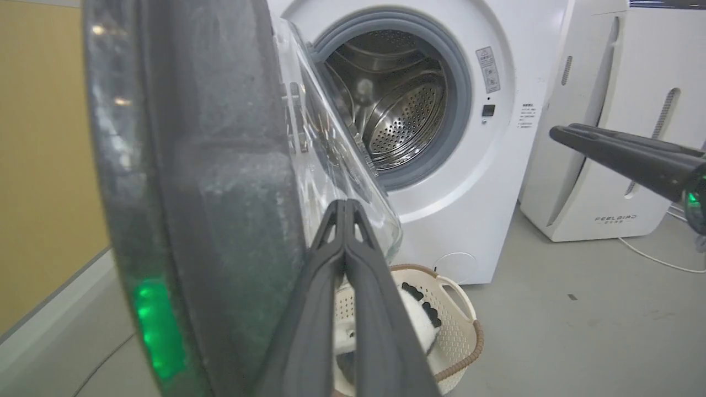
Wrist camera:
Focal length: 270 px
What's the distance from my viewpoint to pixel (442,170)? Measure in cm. Around 57.5 centimeters.
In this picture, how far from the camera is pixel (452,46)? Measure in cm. Around 46.1 centimeters.
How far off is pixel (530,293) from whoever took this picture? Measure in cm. The depth is 71.8 centimeters.
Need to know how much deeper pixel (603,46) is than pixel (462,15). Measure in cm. Estimated 18.5 centimeters.
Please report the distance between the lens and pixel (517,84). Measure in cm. That's 47.6 centimeters.
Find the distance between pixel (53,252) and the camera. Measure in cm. I'd say 68.9 centimeters.
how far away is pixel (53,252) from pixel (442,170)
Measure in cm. The distance is about 102.9 centimeters.
